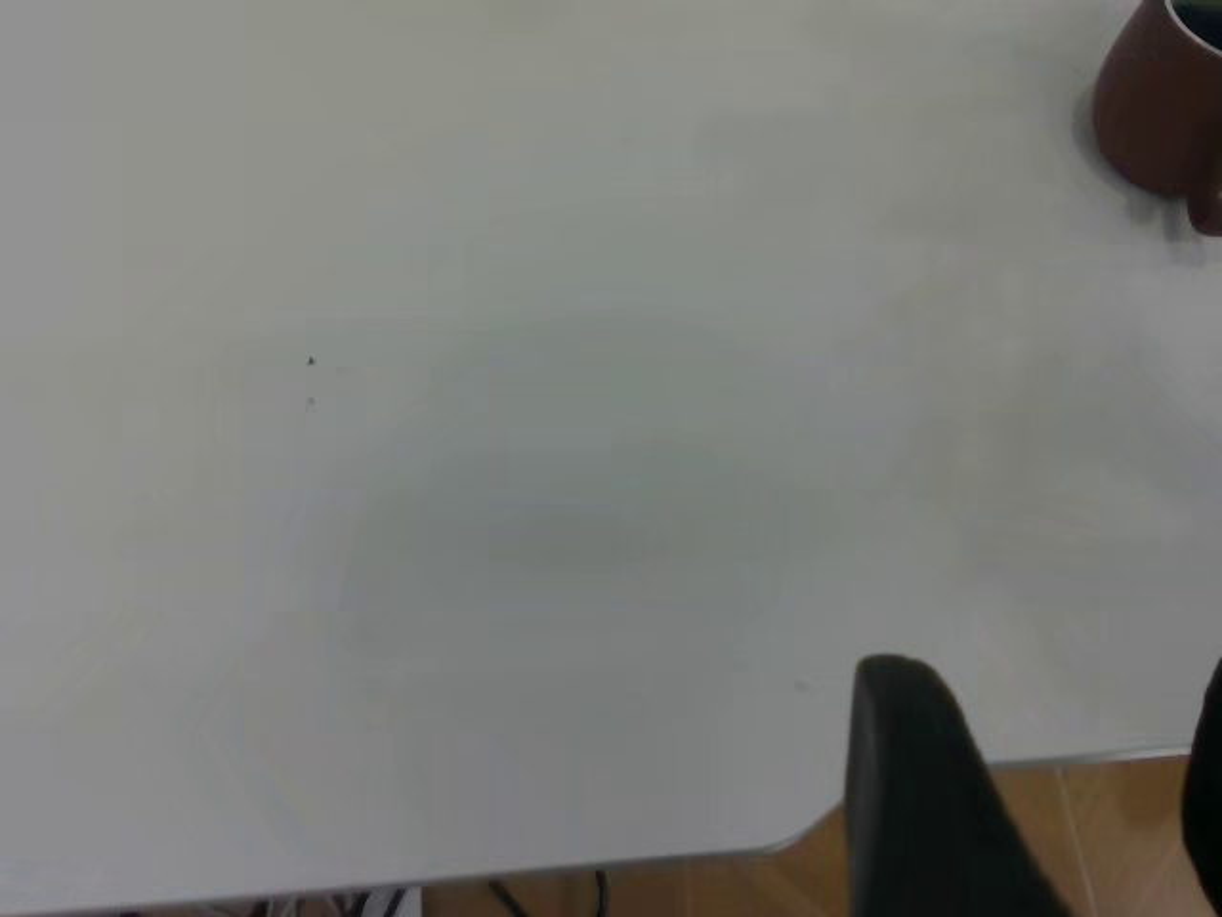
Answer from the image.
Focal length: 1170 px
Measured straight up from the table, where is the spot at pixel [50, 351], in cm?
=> 0.0 centimeters.
